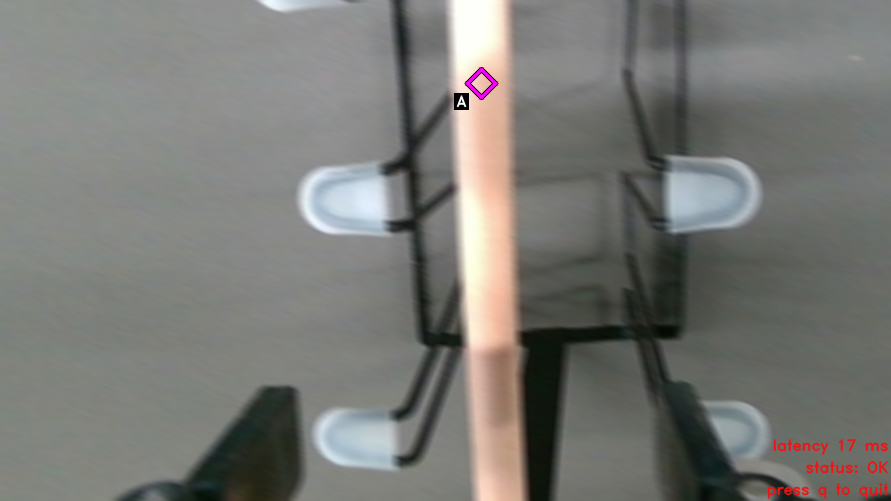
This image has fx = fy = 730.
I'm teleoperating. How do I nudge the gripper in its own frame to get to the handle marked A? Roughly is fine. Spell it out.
right: zero centimetres, then up: eight centimetres, then forward: one centimetre

